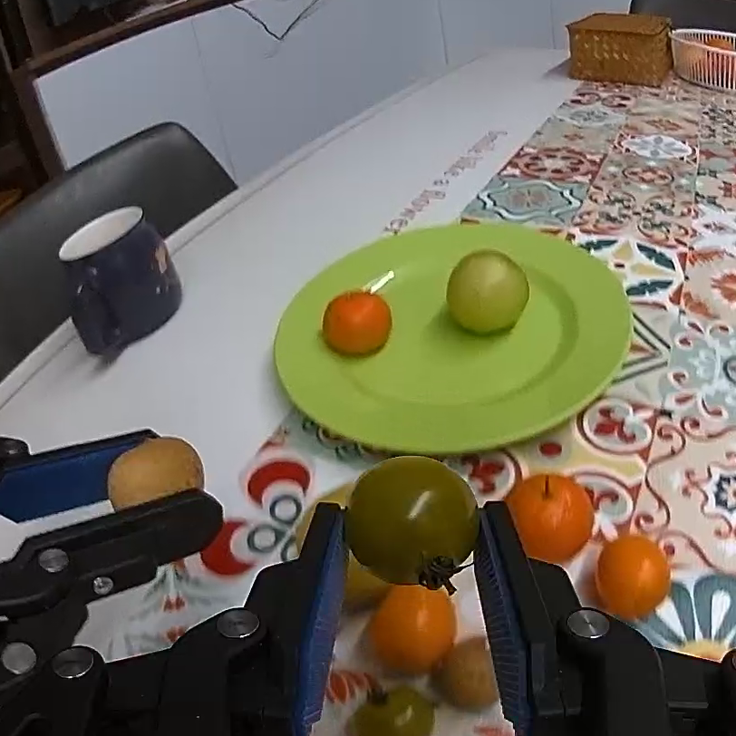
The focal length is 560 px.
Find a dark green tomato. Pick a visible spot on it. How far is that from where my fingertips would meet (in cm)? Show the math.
Where the fingertips would meet: at (415, 522), depth ≈ 12.9 cm
Dark green tomato: at (410, 527), depth ≈ 10.5 cm
Forward = object depth − fingertip depth = 10.5 − 12.9 = -2.4 cm
Right of the fingertips ≈ -0.1 cm
Down from the fingertips ≈ -0.6 cm
Distance = √(forward² + right² + down²) = √((-2.4)² + (-0.1)² + (-0.6)²) = 2.5 cm
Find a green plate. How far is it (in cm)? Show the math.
Location: (445, 388)
Edge pixels: (276, 367), (629, 310)
Span in pixels = √((629 − 276)² + (367 − 310)²) = 358 px
Actual span ≈ 21.4 cm
Depth = focal length × actual span / span in pixels = 560 × 21.4 / 358 = 33.5 cm
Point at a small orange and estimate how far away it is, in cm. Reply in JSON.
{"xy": [414, 622], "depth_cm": 19.2}
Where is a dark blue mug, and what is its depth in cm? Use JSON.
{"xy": [118, 262], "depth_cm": 37.1}
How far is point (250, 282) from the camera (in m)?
0.451
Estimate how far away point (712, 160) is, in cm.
52.3
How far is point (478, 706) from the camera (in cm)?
17.8
